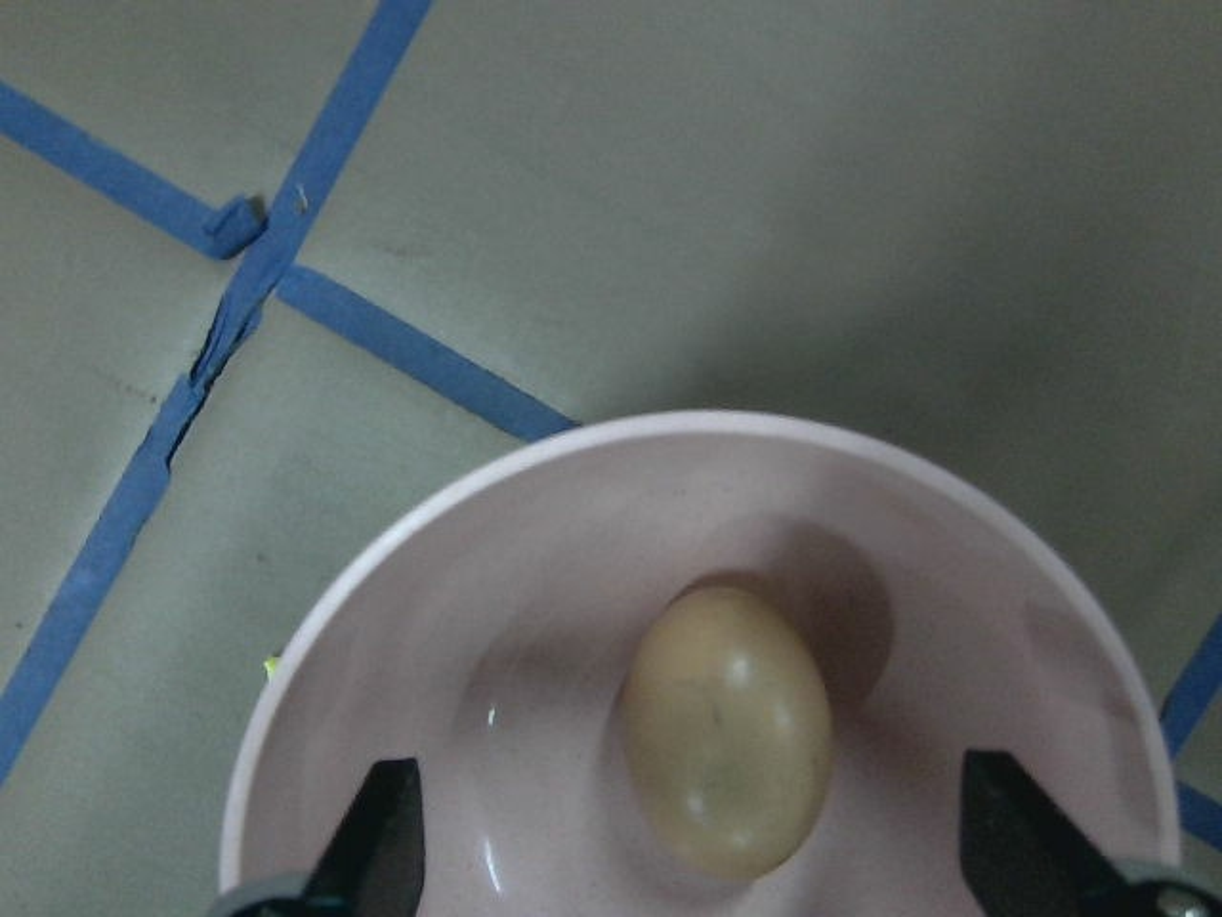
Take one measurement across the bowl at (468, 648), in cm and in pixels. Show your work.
Real size ≈ 13.1 cm
Opposite edges: (280, 661), (1132, 666)
Apparent size = √((1132 − 280)² + (666 − 661)²) = 852 px
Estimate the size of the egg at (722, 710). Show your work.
Real size ≈ 5.6 cm
Opposite edges: (695, 591), (761, 876)
Apparent size = √((761 − 695)² + (876 − 591)²) = 293 px
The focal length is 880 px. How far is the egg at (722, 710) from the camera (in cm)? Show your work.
Depth = focal length × real size ÷ apparent size = 880 × 5.6 ÷ 293 = 16.8 cm
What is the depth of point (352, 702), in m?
0.161
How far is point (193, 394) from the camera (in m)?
0.199
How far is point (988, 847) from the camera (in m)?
0.135
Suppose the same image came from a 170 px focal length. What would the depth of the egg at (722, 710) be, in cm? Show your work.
Depth = focal length × real size ÷ apparent size = 170 × 5.6 ÷ 293 = 3.2 cm
